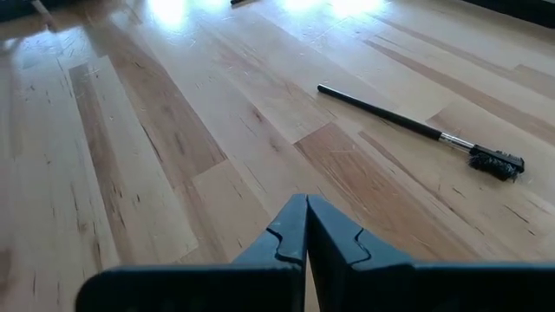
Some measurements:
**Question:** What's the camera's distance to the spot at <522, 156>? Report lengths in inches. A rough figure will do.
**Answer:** Maybe 7 in.

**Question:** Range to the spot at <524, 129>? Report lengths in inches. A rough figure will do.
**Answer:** Depth: 8 in.

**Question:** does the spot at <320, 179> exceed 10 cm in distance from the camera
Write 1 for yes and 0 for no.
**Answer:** 1

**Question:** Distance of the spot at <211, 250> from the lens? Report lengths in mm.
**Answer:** Roughly 163 mm.

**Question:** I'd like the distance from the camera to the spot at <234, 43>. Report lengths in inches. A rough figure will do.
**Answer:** Estimated at 12 in.

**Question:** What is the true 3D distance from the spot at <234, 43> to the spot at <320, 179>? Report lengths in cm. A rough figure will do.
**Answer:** Just about 20 cm.

